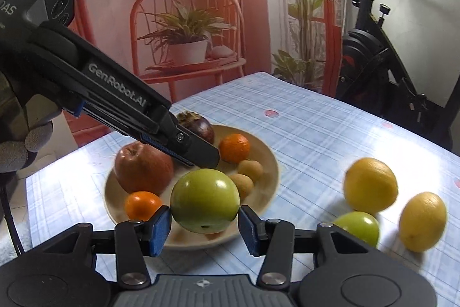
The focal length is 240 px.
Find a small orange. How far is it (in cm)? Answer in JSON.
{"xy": [140, 205], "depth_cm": 21.2}
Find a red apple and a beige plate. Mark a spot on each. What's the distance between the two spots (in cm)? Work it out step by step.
Red apple: pixel (142, 167), depth ≈ 23.3 cm
Beige plate: pixel (115, 198), depth ≈ 24.9 cm
Offset across the image ≈ 5.0 cm
Depth offset = 24.9 − 23.3 = 1.6 cm
Distance = √(offset across the image² + depth offset²) = √(5.0² + 1.6²) = 5.2 cm
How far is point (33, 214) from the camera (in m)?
0.265
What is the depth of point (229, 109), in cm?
43.1
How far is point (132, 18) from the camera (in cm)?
70.9
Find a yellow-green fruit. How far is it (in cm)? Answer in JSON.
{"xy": [370, 186], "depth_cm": 17.8}
